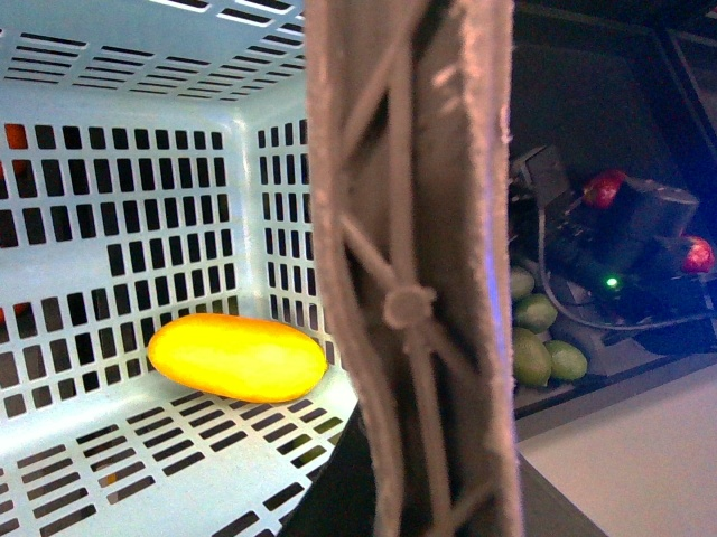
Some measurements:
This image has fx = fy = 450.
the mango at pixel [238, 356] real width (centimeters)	5.4
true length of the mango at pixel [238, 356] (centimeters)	11.8
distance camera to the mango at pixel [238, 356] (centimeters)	28.6
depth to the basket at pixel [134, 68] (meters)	0.219
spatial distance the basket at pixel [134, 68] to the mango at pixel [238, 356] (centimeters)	17.2
